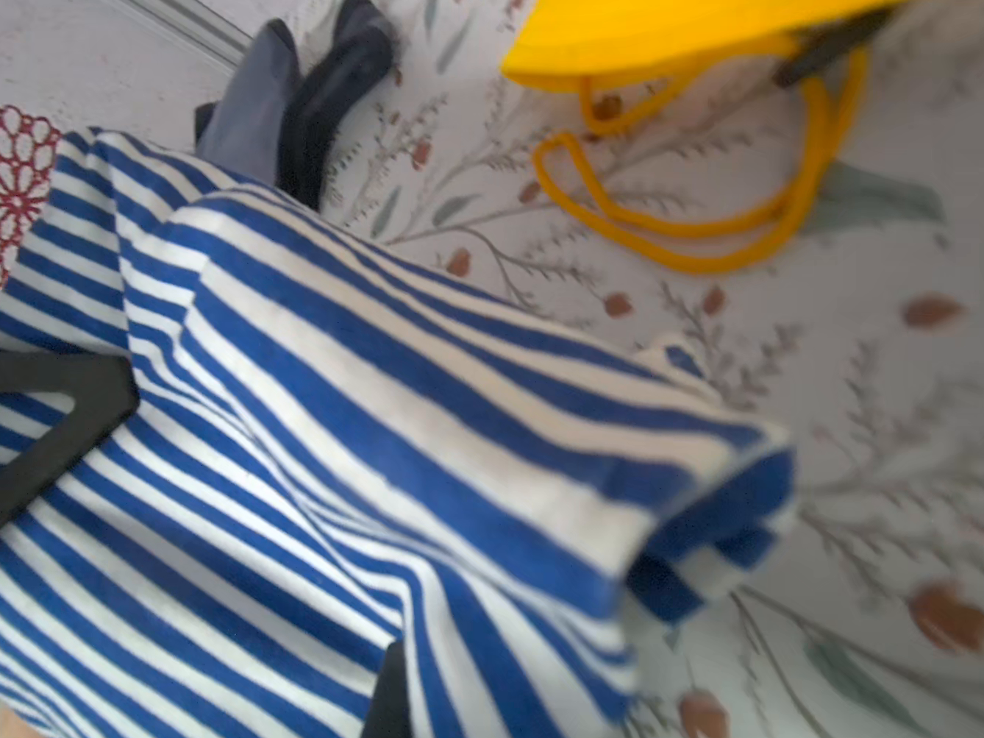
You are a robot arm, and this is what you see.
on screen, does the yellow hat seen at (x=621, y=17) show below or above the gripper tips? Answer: Above.
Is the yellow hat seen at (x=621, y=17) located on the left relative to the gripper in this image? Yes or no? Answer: No.
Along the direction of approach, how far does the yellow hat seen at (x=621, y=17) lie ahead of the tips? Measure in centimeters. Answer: 12.5 centimeters.
